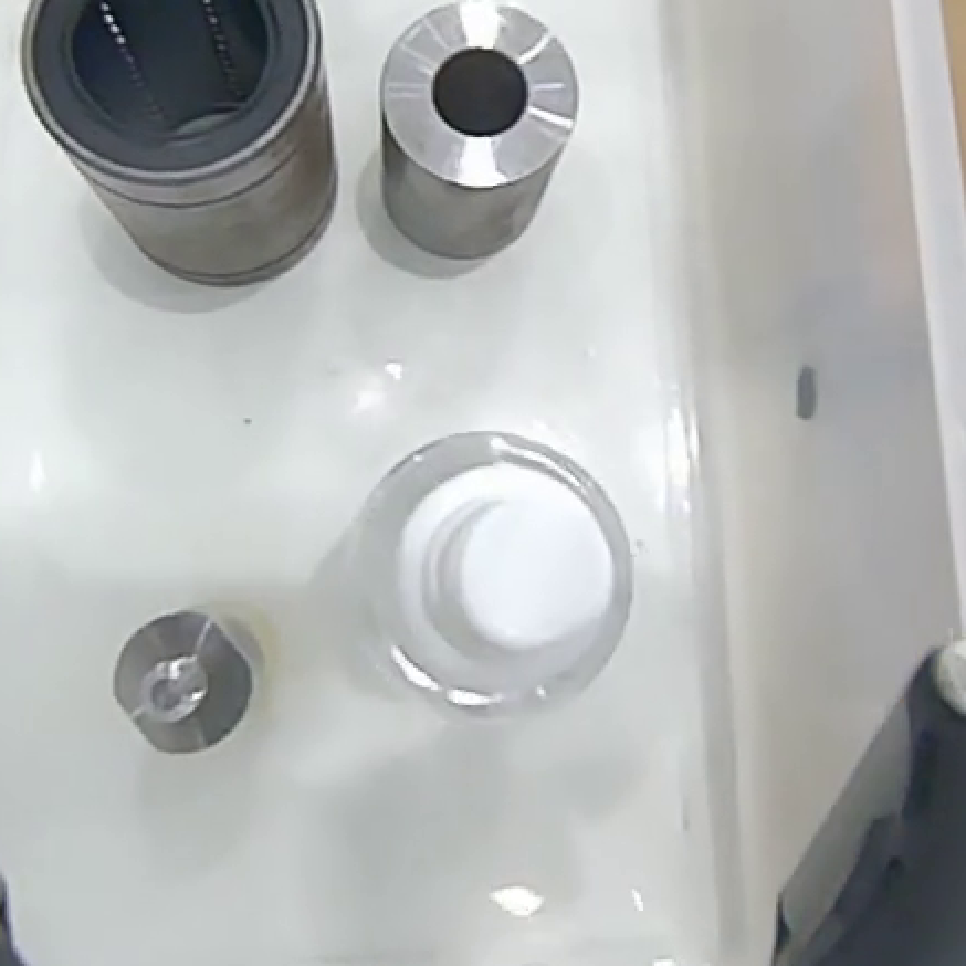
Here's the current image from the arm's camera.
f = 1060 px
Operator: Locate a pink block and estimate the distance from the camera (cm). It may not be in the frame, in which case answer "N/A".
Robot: N/A
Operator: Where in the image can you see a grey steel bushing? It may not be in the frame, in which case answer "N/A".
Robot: [480, 120]
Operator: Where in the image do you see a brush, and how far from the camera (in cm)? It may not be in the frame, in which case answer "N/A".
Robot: N/A
